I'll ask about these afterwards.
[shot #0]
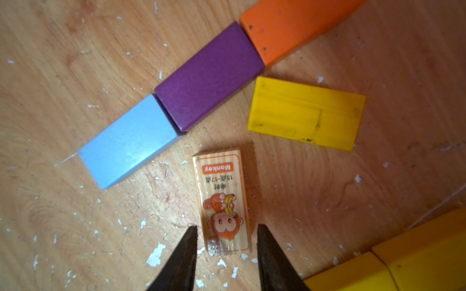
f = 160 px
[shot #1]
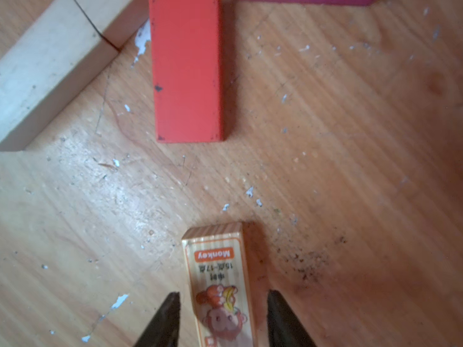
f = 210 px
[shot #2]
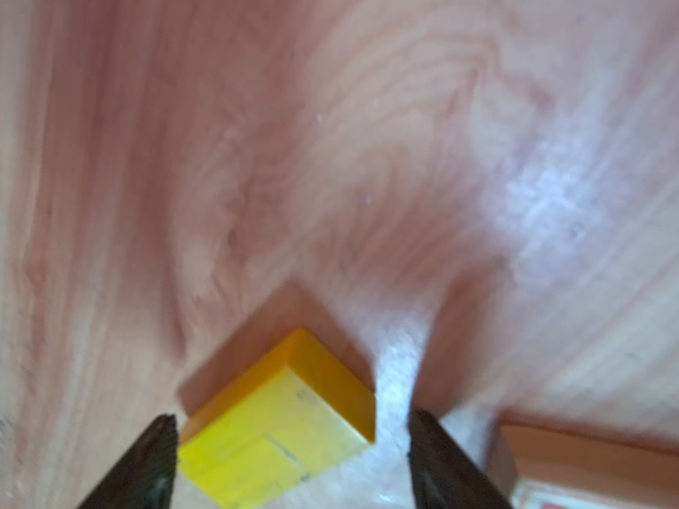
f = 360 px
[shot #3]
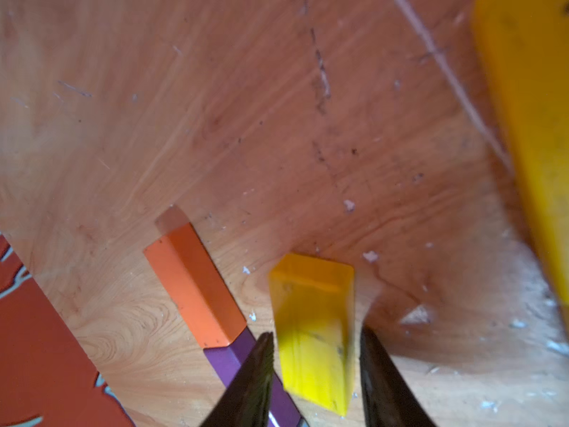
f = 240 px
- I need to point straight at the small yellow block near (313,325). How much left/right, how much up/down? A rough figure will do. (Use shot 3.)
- Left 2 millimeters; up 18 millimeters.
